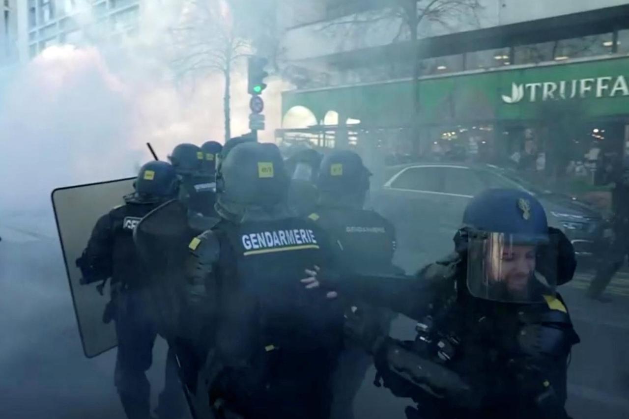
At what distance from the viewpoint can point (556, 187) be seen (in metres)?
10.2

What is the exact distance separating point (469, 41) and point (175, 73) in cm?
447

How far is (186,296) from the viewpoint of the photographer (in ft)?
6.89

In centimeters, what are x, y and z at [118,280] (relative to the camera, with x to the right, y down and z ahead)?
(-80, 29, 301)

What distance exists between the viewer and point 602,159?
39.7ft

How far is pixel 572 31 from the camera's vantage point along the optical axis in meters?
12.8

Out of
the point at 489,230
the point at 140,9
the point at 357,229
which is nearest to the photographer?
the point at 489,230

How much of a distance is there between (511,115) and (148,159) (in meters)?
7.24

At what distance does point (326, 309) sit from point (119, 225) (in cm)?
133

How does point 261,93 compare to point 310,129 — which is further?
point 310,129

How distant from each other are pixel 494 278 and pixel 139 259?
159 centimetres

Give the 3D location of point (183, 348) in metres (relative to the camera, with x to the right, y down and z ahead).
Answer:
(-0.41, 0.43, 2.29)

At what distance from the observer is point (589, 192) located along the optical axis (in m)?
10.1

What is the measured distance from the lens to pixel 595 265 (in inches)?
283

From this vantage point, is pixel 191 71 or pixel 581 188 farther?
pixel 581 188

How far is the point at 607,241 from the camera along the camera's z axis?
704 cm

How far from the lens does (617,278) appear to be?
271 inches

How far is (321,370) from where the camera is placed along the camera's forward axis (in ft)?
6.59

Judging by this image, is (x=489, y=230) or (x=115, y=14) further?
(x=115, y=14)

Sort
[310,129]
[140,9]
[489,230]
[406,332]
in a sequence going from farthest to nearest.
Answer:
1. [310,129]
2. [140,9]
3. [406,332]
4. [489,230]

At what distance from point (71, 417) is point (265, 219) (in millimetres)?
2073

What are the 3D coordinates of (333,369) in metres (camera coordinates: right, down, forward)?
(0.05, 0.45, 2.09)

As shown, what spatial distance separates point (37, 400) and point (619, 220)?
4.50 m
